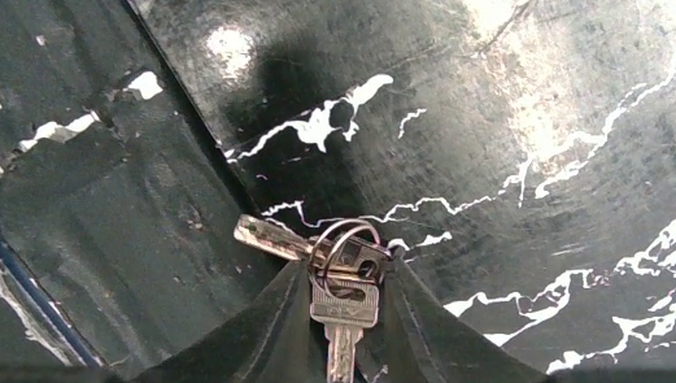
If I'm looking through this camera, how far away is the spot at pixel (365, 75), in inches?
Estimated at 5.3 inches.
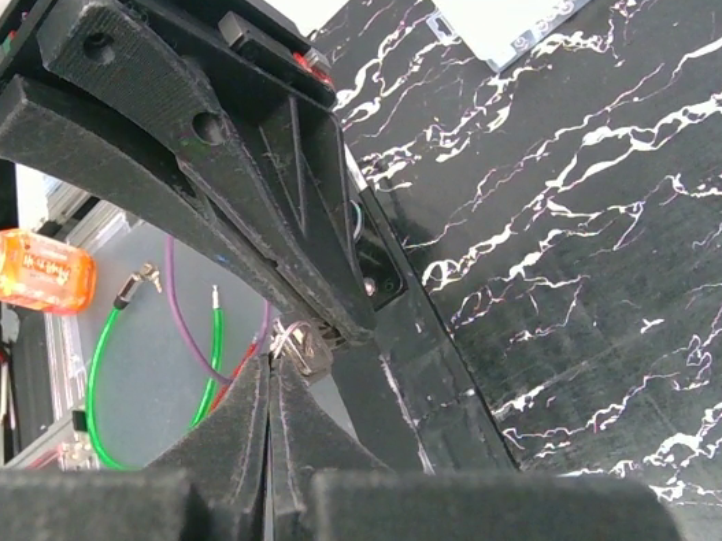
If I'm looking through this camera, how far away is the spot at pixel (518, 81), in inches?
Estimated at 22.3 inches.
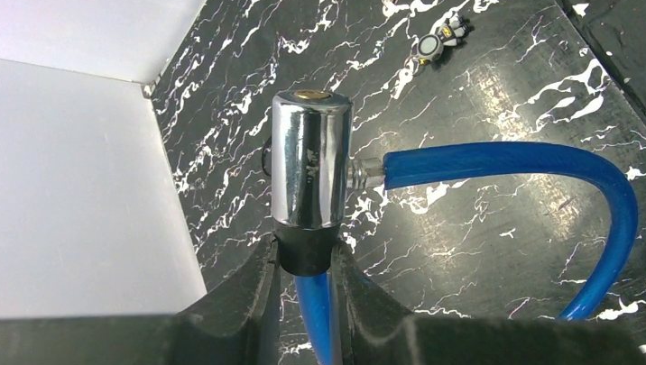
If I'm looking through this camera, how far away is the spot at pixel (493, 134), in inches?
Estimated at 15.3 inches.
